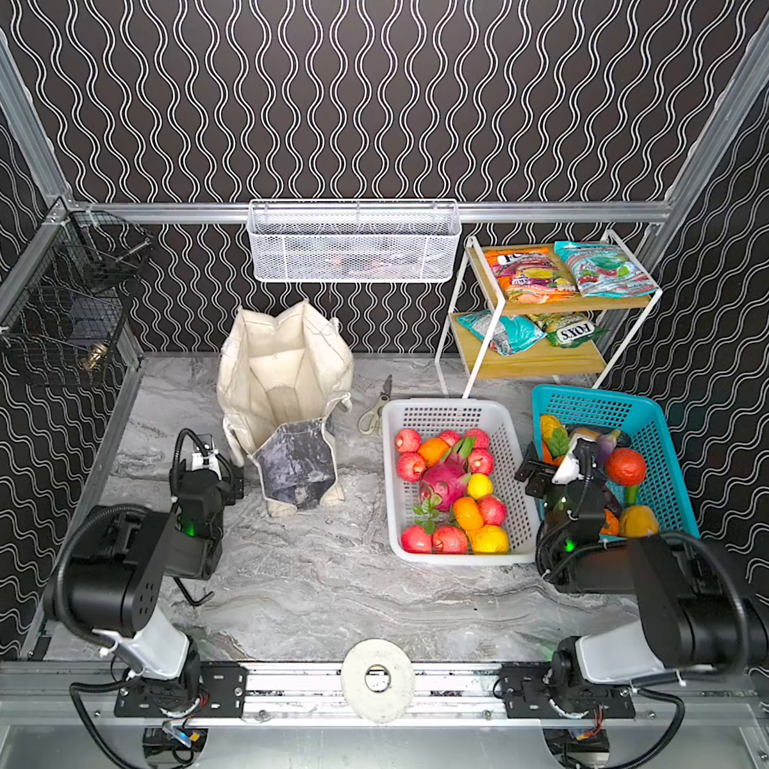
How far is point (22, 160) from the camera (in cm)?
84.8
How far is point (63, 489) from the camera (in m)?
0.969
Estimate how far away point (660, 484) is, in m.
0.922
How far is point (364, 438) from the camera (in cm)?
107.5
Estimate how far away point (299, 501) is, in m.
0.961
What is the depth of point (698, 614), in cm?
45.2
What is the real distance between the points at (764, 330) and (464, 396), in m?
0.733
